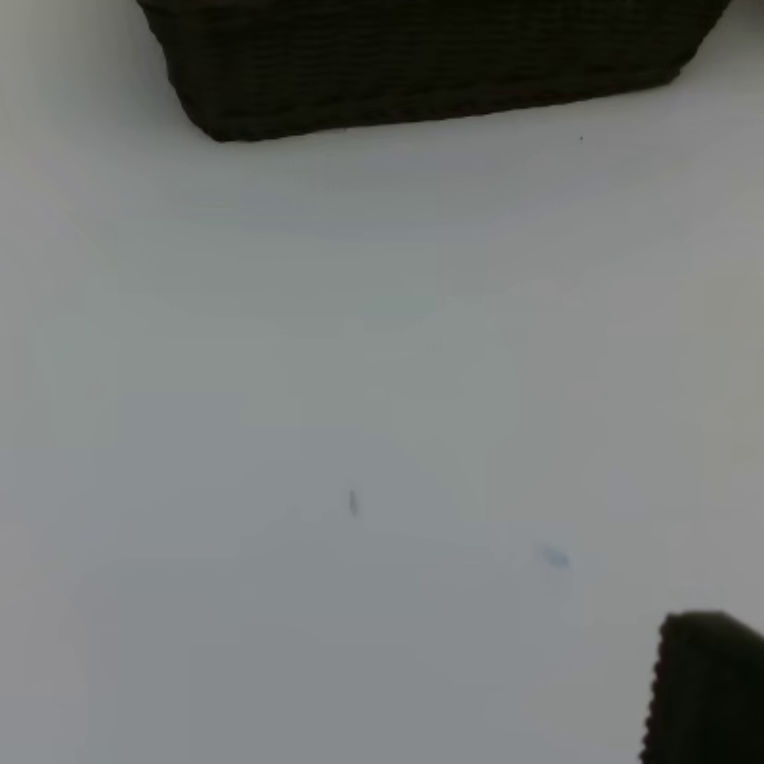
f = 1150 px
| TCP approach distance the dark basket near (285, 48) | 35.9cm. |
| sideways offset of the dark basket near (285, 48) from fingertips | Right 1.2cm. |
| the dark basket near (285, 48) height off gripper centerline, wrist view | Up 1.6cm. |
